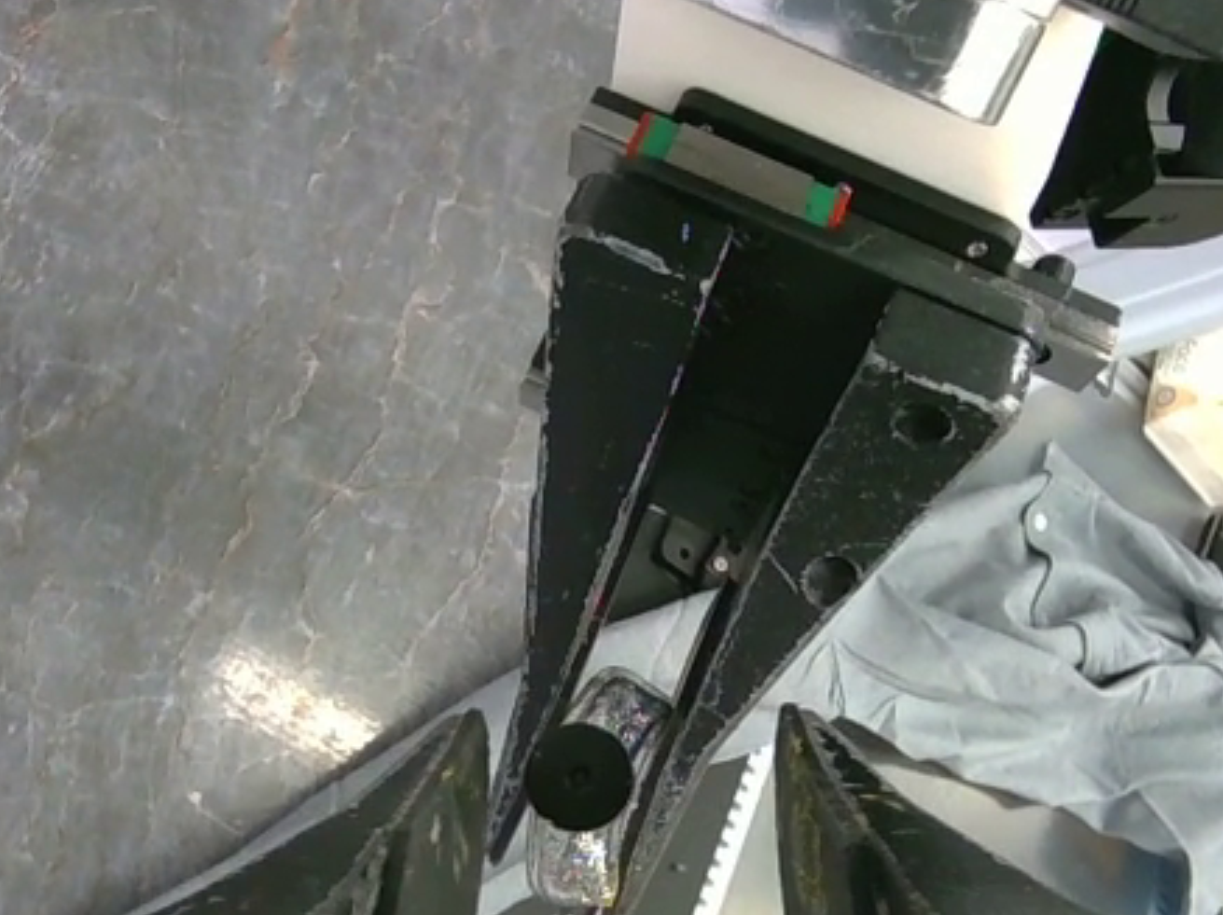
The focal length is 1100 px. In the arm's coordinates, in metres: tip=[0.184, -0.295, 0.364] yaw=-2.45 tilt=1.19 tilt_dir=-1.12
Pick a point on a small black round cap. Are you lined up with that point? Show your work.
Small black round cap: at (580, 768)
Where the gripper would land if it went straight down: (528, 747)
Offset right in the image: about 0.008 m
Offset up in the image: about -0.003 m
Image right, in the arm's axes = (cos(yaw), sin(yaw)) = (cos(-2.45), sin(-2.45)) = (-0.770, -0.638)
Image up, in the arm's axes = (-sin(yaw), cos(yaw)) = (0.638, -0.770)
Move = offset right * image right + offset up * image up = 0.008 * (-0.770, -0.638) + (-0.003) * (0.638, -0.770) = (-0.008, -0.003) m
New position = tip + move = (0.184, -0.295) + (-0.008, -0.003) = (0.176, -0.298) m
Distance to move = sqrt((-0.008)^2 + (-0.003)^2) = 0.009 m
Lined up (within 0.02 m)? 0.009 < 0.02, so yes
